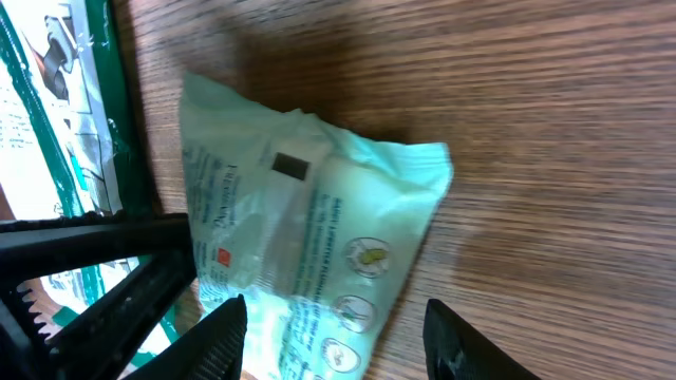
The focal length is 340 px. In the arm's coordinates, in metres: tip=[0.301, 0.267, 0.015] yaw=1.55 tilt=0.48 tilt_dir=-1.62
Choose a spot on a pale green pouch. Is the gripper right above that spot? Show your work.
Pale green pouch: at (313, 198)
Going straight down, the gripper lands at: (339, 307)
Offset right in the picture: about -0.009 m
Offset up in the picture: about 0.032 m
Picture right, in the arm's axes = (cos(yaw), sin(yaw)) = (cos(1.55), sin(1.55)) = (0.021, 1.000)
Picture up, in the arm's axes = (-sin(yaw), cos(yaw)) = (-1.000, 0.021)
Move = offset right * picture right + offset up * picture up = -0.009 * (0.021, 1.000) + 0.032 * (-1.000, 0.021) = (-0.032, -0.008) m
Goal = tip + move = (0.301, 0.267) + (-0.032, -0.008) = (0.269, 0.259) m
Distance to move = sqrt((-0.032)^2 + (-0.008)^2) = 0.033 m
Lined up (within 0.02 m)? 0.033 >= 0.02, so no
